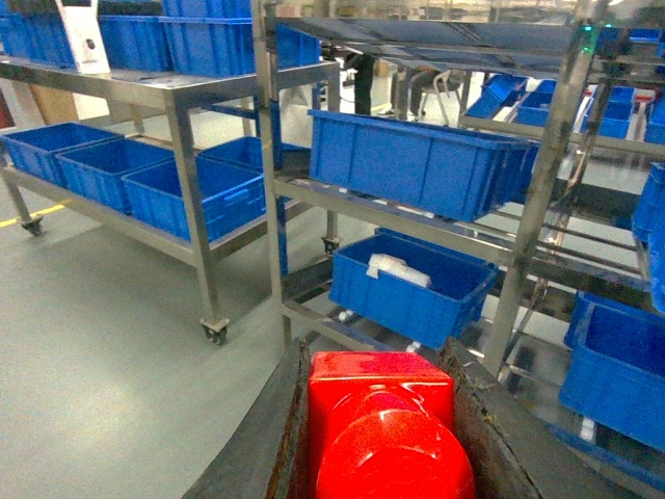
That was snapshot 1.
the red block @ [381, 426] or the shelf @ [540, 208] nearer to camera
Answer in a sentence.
Comparing how far the red block @ [381, 426] and the shelf @ [540, 208] are from the camera, the nearer is the red block.
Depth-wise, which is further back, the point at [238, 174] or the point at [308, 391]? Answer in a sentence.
Given the point at [238, 174] and the point at [308, 391], the farther one from the lens is the point at [238, 174].
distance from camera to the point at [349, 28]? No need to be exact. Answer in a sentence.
In camera coordinates, the point at [349, 28] has a depth of 95 cm.
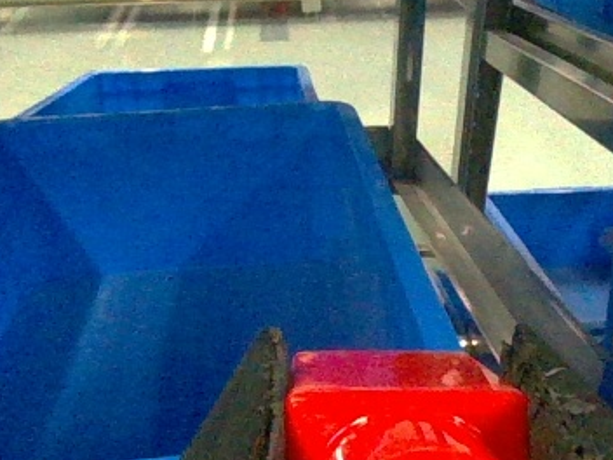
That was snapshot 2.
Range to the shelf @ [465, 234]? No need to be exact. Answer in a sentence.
The shelf @ [465, 234] is at a depth of 83 cm.
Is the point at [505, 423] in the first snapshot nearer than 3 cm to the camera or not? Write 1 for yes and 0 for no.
0
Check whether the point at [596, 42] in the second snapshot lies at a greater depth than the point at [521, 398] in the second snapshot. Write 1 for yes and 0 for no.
1
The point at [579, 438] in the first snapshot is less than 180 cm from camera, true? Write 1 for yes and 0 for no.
1
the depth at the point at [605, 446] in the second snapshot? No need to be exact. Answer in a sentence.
From the lens, the point at [605, 446] in the second snapshot is about 7 cm away.
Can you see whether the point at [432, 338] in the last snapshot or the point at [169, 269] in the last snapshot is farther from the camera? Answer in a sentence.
When the point at [432, 338] in the last snapshot and the point at [169, 269] in the last snapshot are compared by camera distance, the farther is the point at [169, 269] in the last snapshot.
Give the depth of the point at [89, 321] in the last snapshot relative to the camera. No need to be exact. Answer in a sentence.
Looking through the camera, the point at [89, 321] in the last snapshot is about 63 cm away.
